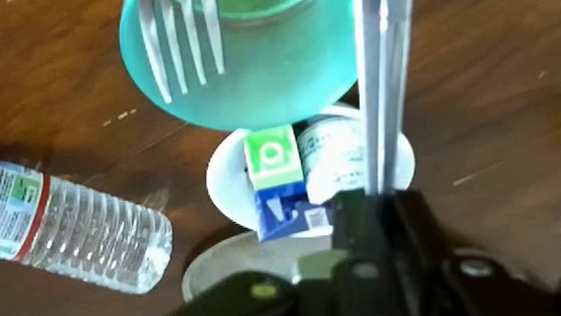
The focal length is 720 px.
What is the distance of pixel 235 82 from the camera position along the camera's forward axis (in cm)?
26.3

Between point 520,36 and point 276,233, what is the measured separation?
192 mm

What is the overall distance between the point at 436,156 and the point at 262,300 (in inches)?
16.21

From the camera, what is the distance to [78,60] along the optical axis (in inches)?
16.91

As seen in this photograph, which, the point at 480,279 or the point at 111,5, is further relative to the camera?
the point at 111,5

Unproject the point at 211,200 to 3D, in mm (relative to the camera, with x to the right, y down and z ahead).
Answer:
(-52, 32, 544)

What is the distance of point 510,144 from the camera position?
50.7 cm

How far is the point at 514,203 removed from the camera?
1.844 ft

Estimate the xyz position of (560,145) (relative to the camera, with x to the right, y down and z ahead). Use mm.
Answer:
(194, -9, 512)

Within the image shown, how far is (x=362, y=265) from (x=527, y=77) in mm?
365

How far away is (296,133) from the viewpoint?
466mm

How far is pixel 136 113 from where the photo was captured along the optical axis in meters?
0.467

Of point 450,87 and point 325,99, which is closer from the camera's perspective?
point 325,99

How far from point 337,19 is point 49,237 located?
30.3cm

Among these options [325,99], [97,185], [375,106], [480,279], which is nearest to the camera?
[480,279]

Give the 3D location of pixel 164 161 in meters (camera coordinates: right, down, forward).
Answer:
(-0.082, 0.002, 0.506)

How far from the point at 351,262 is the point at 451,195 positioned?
1.423 ft

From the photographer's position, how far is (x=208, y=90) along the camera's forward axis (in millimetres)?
259

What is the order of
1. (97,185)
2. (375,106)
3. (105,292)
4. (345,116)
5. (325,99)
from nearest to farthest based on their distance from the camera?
(375,106) → (325,99) → (345,116) → (97,185) → (105,292)

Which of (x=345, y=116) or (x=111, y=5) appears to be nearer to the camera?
(x=111, y=5)

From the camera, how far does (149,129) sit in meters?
0.481

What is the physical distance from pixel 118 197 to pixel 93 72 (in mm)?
125

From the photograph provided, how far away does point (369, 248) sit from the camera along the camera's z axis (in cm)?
13.7
